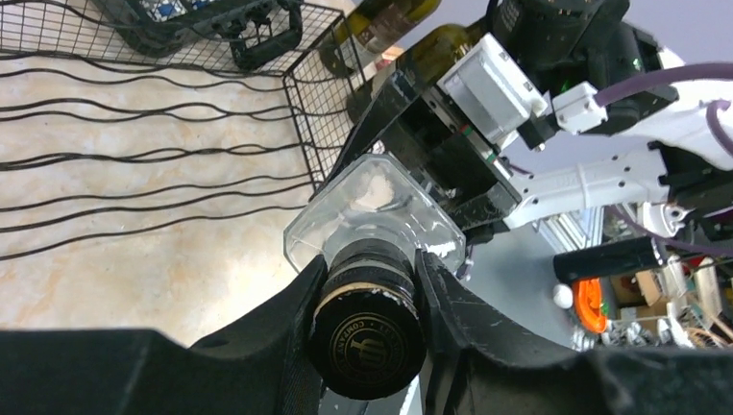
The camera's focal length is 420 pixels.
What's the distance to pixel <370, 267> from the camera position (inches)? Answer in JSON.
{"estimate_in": 4.4}
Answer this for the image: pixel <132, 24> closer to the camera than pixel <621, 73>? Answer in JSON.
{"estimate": false}
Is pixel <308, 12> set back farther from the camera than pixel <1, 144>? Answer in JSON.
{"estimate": true}
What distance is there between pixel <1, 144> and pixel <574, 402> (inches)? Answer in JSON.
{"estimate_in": 18.5}
